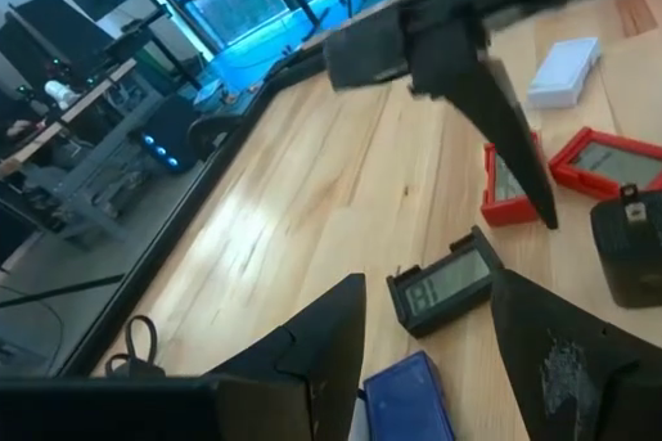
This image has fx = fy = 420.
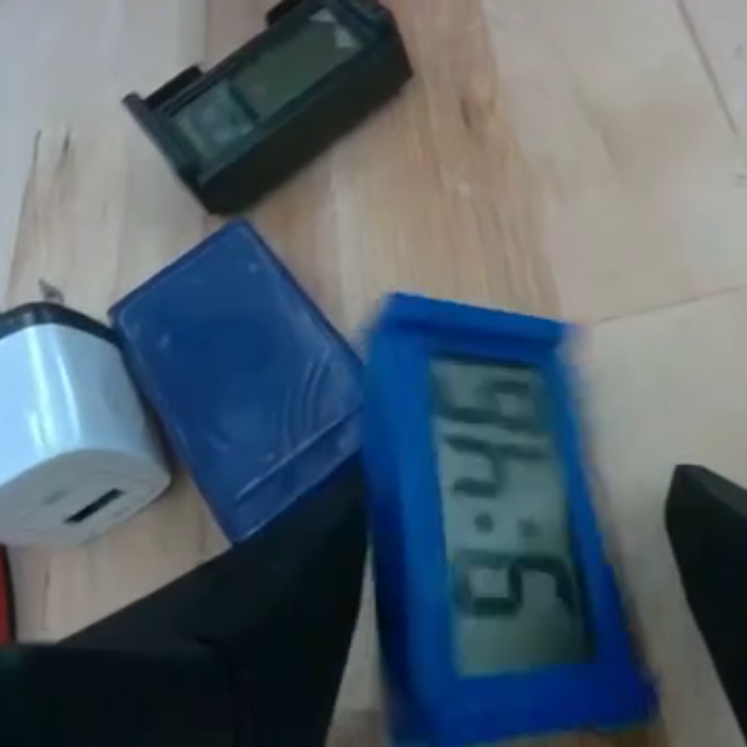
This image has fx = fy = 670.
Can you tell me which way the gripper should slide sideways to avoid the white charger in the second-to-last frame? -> Left.
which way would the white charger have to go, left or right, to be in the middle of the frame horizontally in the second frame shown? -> Right.
